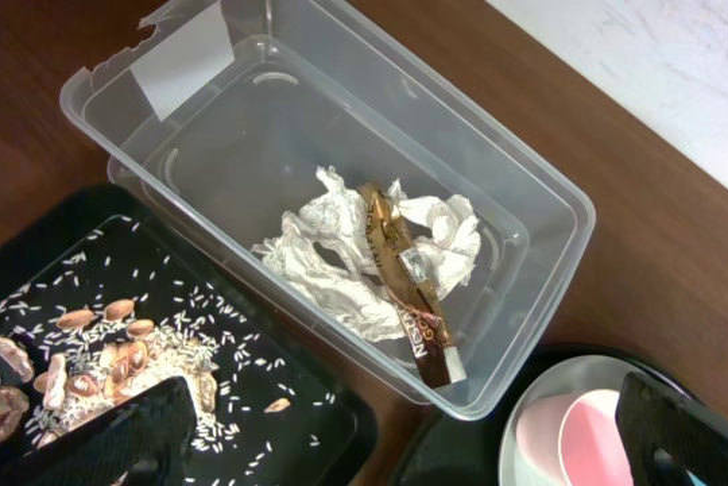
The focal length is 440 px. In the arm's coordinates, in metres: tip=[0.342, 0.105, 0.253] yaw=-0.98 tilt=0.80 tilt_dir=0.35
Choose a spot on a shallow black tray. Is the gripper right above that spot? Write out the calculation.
Shallow black tray: pixel (140, 262)
Where the gripper would land: (324, 387)
Offset right in the image ≈ -0.144 m
Offset up in the image ≈ 0.087 m
Image right, in the arm's axes = (cos(yaw), sin(yaw)) = (cos(-0.98), sin(-0.98)) = (0.557, -0.830)
Image up, in the arm's axes = (-sin(yaw), cos(yaw)) = (0.830, 0.557)
Move = offset right * image right + offset up * image up = -0.144 * (0.557, -0.830) + 0.087 * (0.830, 0.557) = (-0.008, 0.168) m
Target = tip + move = (0.342, 0.105) + (-0.008, 0.168) = (0.334, 0.273) m
Length of the move = sqrt((-0.008)^2 + 0.168^2) = 0.168 m
Lined up (within 0.02 m)? 0.168 >= 0.02, so no
